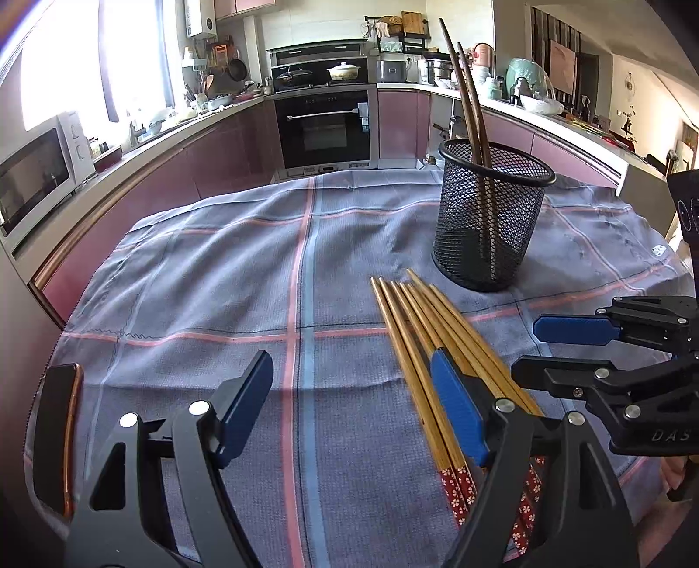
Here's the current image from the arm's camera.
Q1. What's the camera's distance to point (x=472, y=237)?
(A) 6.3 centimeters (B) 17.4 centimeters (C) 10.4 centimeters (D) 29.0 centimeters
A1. B

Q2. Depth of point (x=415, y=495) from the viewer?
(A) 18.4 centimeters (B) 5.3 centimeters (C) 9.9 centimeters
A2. C

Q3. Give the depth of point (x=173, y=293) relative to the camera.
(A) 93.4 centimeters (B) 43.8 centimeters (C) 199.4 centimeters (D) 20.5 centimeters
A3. D

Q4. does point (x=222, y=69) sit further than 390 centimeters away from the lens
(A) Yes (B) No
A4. B

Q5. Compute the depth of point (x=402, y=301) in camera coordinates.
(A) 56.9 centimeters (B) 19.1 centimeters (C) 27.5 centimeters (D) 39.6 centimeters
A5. B

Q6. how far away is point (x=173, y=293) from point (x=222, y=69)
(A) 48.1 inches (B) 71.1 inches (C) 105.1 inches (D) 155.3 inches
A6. C

